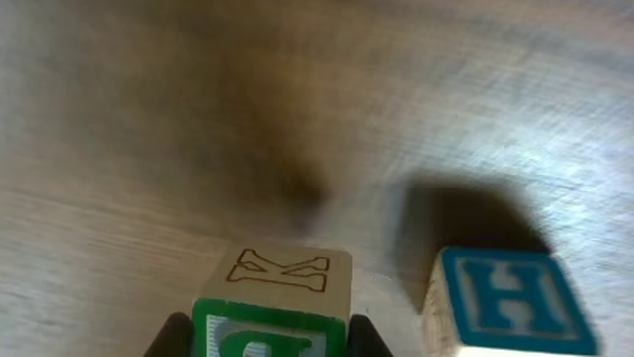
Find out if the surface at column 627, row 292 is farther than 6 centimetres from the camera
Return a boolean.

true

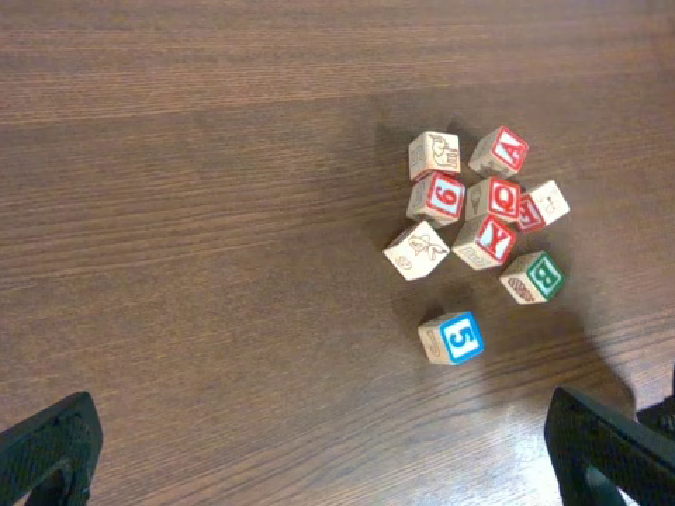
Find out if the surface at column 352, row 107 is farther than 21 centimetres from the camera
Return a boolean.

true

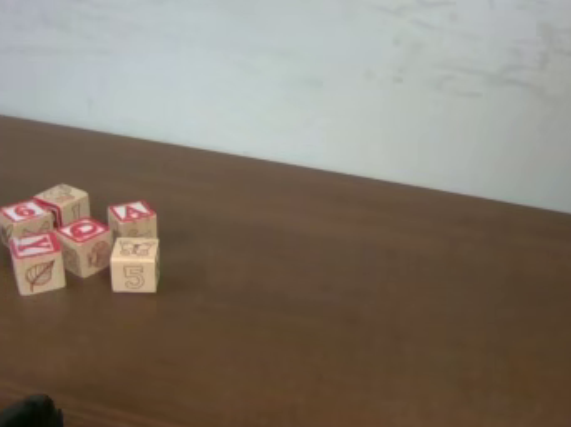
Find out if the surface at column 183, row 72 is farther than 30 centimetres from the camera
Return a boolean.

true

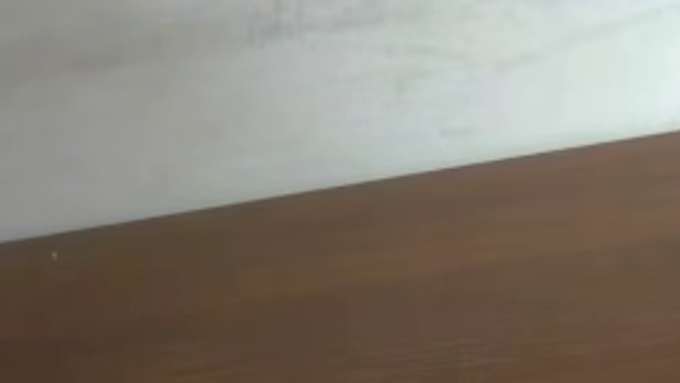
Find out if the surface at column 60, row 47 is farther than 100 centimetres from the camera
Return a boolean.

false

